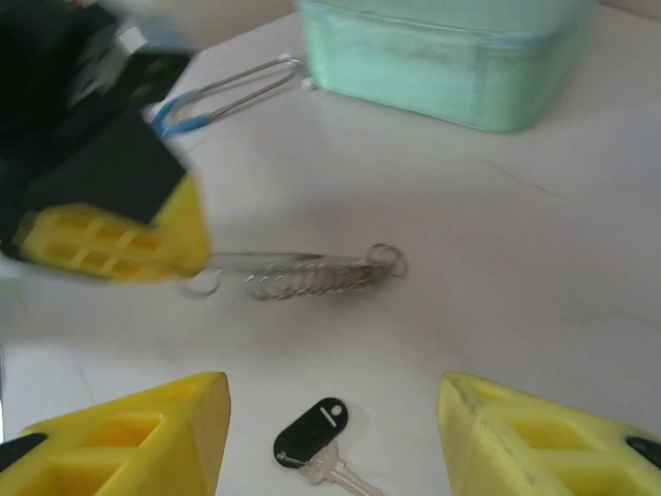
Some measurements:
**Question:** To keep a tool well away from the blue stethoscope at <184, 124>, on which side of the black-tagged key at <311, 433> should it wait, left or right in the image?
**Answer:** right

**Question:** Which edge of the blue stethoscope at <184, 124>, left or right as the camera sees it, should a person grab to hold it at the end nearest the gripper?
**Answer:** right

**Question:** Does the black-tagged key at <311, 433> fail to be farther from the lens than the blue stethoscope at <184, 124>?
**Answer:** yes

**Question:** With y pointing up, when moving the mouse from the black-tagged key at <311, 433> to the blue stethoscope at <184, 124>, is the vertical offset negative or positive?
**Answer:** positive

